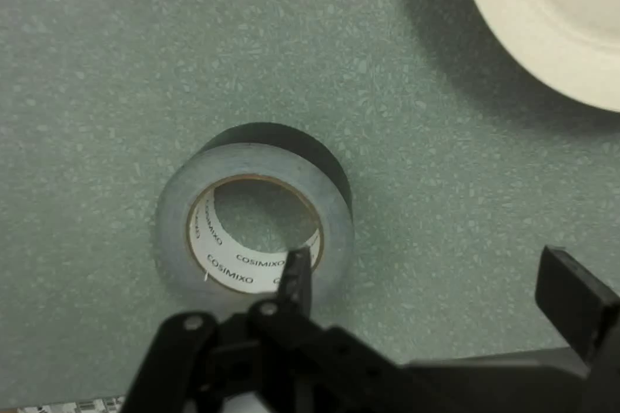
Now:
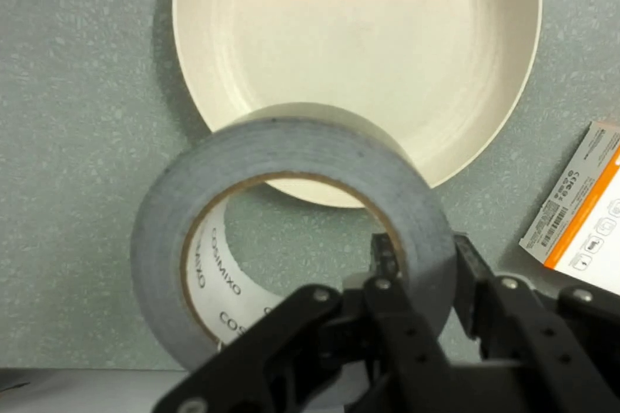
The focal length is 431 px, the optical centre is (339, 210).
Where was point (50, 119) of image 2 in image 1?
[290, 94]
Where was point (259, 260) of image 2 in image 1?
[545, 214]
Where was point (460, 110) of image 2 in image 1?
out of view
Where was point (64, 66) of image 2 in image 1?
[298, 23]
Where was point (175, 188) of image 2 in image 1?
moved
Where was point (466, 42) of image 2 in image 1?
out of view
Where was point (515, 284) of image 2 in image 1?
on the gripper
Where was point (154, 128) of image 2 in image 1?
[408, 73]
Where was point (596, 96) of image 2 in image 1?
out of view
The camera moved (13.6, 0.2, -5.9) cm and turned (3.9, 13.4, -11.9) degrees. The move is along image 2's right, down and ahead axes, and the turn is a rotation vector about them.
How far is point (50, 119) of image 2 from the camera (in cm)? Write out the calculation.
Same point in image 1: (290, 94)
Lens distortion: small
Corrected for the turn = (290, 94) rotated by (-3.9, -13.4, 11.9) degrees = (209, 102)
Shift in x = 209 - 50 = 159 px
Pixels from centre = 209 - 339 = -130 px
Depth = (focal length * move right - pixels from centre * move ahead) / shift = (431 * 13.6 - (-130) * (-5.9)) / 159 = (5861.6 - 767) / 159 = 5094.6 / 159 = 32.0 cm
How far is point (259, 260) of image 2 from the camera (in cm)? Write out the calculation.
Same point in image 1: (545, 214)
Lens distortion: small
Corrected for the turn = (545, 214) rotated by (-3.9, -13.4, 11.9) degrees = (426, 271)
Shift in x = 426 - 259 = 167 px
Pixels from centre = 426 - 339 = 87 px
Depth = (focal length * move right - pixels from centre * move ahead) / shift = (431 * 13.6 - 87 * (-5.9)) / 167 = (5861.6 - (-513.3)) / 167 = 6374.9 / 167 = 38.2 cm
